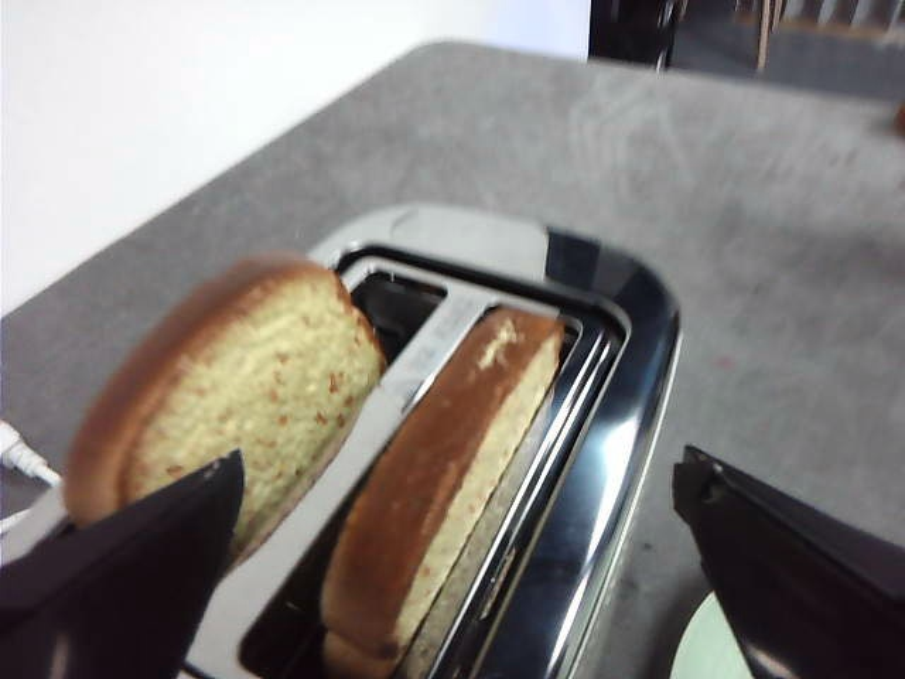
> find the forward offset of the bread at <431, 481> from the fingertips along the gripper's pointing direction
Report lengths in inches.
~0.2 in
